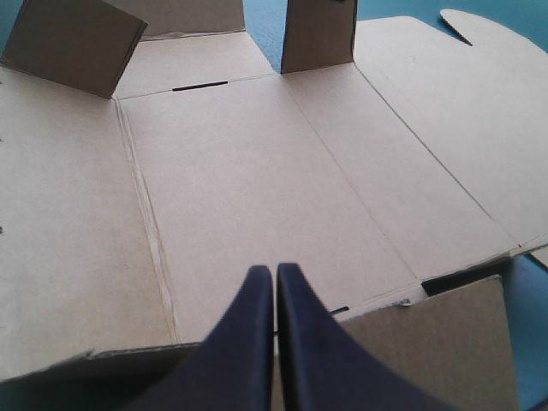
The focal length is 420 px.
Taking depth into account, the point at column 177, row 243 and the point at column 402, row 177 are 210 mm apart.
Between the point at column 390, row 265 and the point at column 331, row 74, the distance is 259 mm.
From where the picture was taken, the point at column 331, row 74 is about 498 mm away.
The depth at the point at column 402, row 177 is 391 mm.
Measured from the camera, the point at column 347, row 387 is 63 mm away.
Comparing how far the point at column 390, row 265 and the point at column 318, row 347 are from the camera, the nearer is the point at column 318, row 347.
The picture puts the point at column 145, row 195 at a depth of 351 mm.
